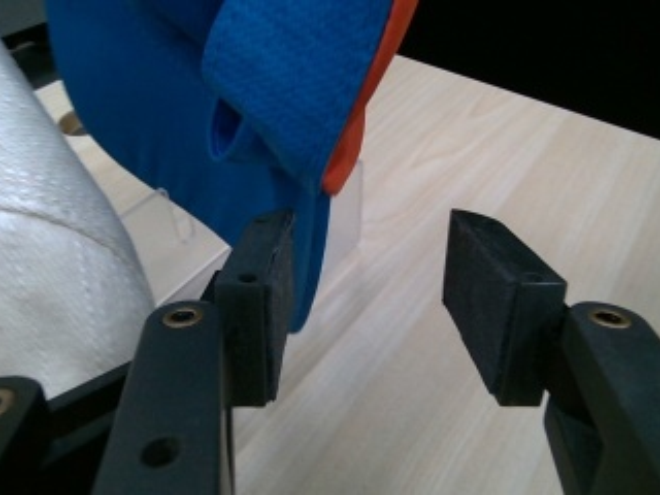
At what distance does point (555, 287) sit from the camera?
0.077m

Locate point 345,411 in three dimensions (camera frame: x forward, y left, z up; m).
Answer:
(0.213, -0.008, -0.078)

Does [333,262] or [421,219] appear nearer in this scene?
[333,262]

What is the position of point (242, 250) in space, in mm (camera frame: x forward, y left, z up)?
(88, 17, -1)

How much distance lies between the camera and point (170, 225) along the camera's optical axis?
23.4 centimetres

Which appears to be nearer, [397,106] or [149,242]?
[149,242]

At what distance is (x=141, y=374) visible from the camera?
0.198 ft

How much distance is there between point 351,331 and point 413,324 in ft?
0.111

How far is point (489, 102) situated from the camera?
0.384 meters

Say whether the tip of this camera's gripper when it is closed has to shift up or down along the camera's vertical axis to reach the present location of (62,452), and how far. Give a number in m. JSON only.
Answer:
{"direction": "down", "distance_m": 0.025}

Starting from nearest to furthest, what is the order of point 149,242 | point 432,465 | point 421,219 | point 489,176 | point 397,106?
point 432,465 < point 149,242 < point 421,219 < point 489,176 < point 397,106

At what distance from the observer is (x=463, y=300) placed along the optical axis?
102mm

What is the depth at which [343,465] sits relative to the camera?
7.79 inches

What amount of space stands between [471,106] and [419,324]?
22.5cm

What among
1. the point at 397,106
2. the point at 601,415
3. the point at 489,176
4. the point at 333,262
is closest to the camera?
the point at 601,415

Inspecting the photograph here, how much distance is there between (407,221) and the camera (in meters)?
0.293

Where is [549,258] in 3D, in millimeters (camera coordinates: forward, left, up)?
(270, -135, -7)

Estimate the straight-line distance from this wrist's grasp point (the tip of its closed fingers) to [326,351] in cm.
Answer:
13.4

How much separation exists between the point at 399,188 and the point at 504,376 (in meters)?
0.240

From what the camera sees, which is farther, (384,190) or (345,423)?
(384,190)

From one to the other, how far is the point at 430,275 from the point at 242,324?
0.659 feet

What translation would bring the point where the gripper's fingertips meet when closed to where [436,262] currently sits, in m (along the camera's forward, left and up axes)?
(0.159, -0.051, -0.007)

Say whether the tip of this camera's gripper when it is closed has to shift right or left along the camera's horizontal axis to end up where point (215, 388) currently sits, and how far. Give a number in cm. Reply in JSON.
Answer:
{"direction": "left", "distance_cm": 2.8}

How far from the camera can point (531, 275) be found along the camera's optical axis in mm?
79

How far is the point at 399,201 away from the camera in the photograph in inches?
12.03

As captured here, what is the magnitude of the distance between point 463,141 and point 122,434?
0.341 metres

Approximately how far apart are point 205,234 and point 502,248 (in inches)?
7.97
